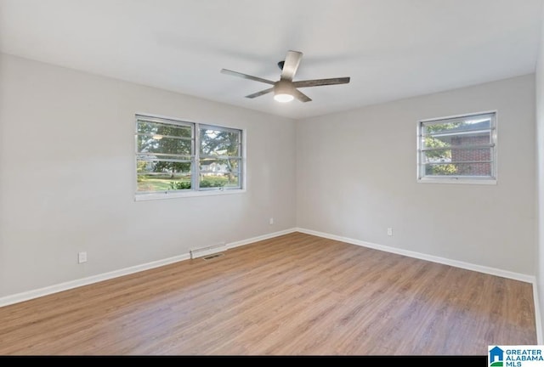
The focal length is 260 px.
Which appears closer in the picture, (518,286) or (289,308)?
(289,308)

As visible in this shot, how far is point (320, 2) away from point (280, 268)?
300 cm

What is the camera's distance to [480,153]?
355 cm

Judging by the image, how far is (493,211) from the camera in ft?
11.0

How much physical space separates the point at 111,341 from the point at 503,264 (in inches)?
172

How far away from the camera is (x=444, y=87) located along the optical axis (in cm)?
358

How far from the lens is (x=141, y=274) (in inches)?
133

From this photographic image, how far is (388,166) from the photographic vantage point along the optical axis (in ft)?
14.3

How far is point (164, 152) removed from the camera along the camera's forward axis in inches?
150

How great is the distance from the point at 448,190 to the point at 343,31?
2.79m

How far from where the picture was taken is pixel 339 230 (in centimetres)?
503

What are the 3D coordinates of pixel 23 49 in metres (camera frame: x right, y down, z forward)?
(-2.39, -1.29, 2.52)

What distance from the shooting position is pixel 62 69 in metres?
2.90

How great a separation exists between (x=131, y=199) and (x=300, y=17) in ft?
9.57

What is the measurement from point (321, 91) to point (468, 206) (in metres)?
2.55

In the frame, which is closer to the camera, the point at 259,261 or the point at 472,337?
the point at 472,337

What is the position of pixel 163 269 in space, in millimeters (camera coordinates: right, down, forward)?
(-1472, 1172, 3559)

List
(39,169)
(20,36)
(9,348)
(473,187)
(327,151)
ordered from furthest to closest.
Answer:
(327,151) → (473,187) → (39,169) → (20,36) → (9,348)

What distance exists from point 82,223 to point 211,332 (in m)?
2.06

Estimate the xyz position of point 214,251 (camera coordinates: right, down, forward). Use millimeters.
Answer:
(-927, 1106, 4234)

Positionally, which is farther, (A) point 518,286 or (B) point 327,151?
(B) point 327,151

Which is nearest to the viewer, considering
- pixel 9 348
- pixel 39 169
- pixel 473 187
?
pixel 9 348

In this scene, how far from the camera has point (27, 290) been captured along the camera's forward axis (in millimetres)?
2717
